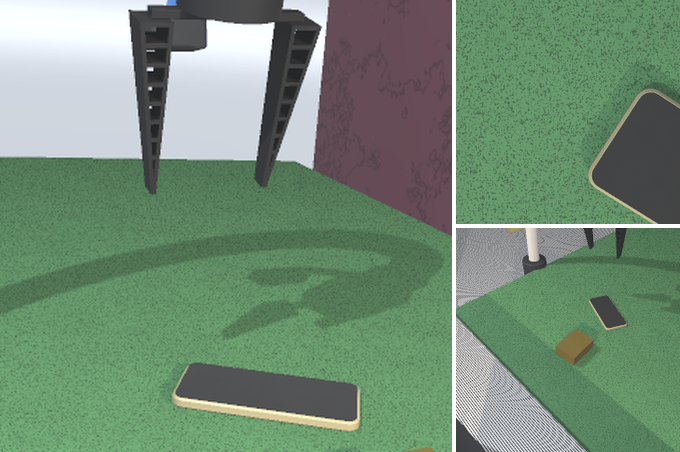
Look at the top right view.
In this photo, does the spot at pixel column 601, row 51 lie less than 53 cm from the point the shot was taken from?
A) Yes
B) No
A
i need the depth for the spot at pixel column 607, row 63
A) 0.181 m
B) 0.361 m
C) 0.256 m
C
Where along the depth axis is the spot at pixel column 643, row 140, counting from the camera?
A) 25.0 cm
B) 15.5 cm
A
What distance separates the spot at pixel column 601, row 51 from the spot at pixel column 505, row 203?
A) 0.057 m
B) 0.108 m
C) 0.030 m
B
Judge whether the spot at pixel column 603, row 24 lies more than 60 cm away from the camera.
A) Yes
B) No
B
